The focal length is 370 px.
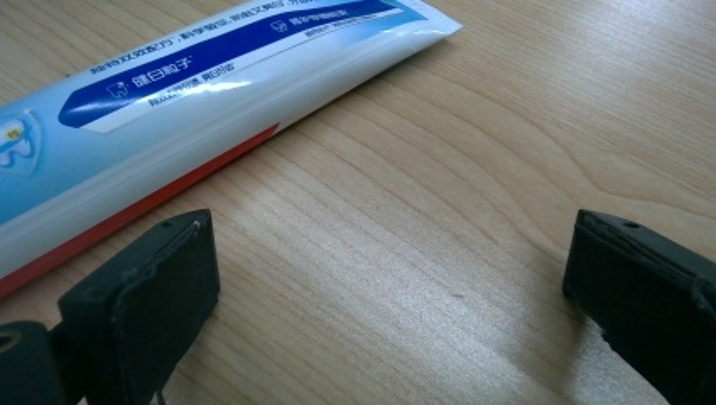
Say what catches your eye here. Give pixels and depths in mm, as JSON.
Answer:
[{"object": "tube", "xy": [171, 102], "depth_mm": 93}]

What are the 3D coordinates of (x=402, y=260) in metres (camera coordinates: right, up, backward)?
(0.013, -0.016, -0.102)

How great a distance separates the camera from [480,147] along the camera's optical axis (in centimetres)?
11.8

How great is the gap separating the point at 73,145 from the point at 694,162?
17.6cm

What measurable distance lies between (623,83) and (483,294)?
0.097 metres

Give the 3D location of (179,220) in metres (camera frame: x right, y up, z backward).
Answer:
(-0.039, -0.004, -0.081)

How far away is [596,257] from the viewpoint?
0.073m

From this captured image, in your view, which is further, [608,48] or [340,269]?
[608,48]

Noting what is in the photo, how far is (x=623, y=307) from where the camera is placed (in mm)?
68

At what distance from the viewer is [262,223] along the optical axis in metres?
0.107

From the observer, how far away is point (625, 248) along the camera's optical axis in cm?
6.6

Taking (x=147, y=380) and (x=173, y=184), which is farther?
(x=173, y=184)

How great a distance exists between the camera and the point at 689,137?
0.391ft

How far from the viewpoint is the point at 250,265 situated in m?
0.102

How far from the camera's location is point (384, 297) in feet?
0.320

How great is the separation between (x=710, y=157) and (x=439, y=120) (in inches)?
3.37

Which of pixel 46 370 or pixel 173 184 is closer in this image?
pixel 46 370

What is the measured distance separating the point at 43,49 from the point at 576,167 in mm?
198
